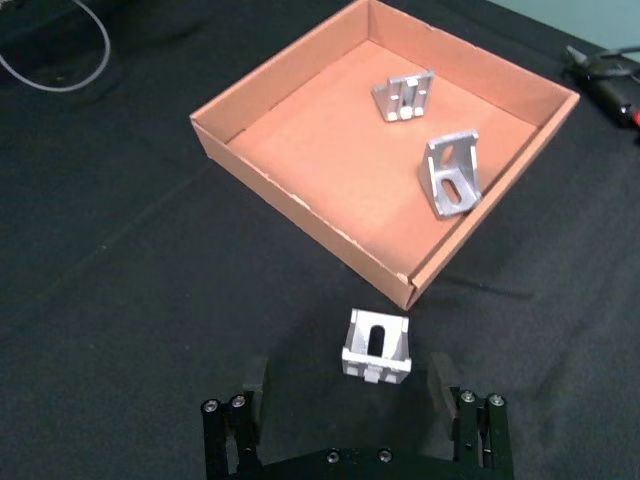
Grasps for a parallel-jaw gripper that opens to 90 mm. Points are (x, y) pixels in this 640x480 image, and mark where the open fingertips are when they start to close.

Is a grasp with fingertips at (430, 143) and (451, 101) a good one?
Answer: No

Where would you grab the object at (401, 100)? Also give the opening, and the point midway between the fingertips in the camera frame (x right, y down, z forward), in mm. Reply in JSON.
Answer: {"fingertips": [[361, 115], [436, 87]], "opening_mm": 70, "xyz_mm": [66, -114, 321]}

